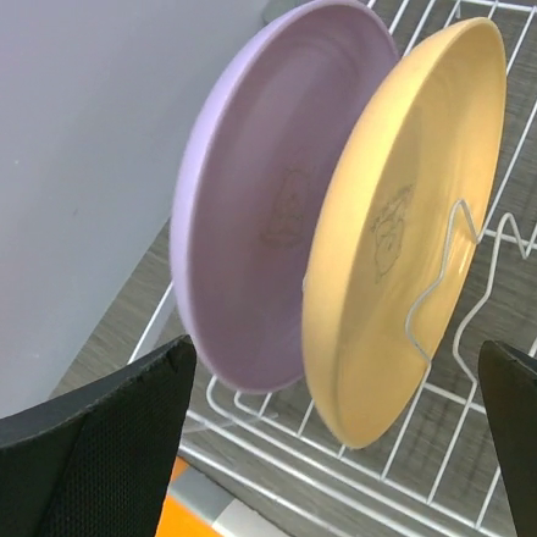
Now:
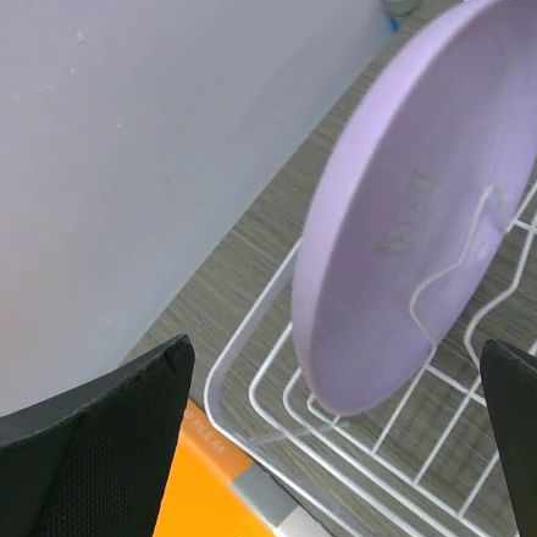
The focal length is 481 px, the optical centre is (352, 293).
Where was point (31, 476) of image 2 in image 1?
on the gripper
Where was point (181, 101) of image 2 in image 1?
[78, 134]
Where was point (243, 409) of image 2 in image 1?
hidden
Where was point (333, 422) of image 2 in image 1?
[261, 415]
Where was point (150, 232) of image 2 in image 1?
[66, 262]
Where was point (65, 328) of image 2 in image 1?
out of view
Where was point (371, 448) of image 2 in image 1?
[298, 433]
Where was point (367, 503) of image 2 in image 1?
[300, 485]
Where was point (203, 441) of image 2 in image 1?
hidden
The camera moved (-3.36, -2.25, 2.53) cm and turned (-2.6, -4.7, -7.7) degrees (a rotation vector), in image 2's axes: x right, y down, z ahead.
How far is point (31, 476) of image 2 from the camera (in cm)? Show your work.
Same point in image 1: it moves with the camera, so can't triangulate
Depth ≈ 7.2 cm
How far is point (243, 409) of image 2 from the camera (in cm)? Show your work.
Same point in image 1: hidden, so can't triangulate
Depth ≈ 33.6 cm
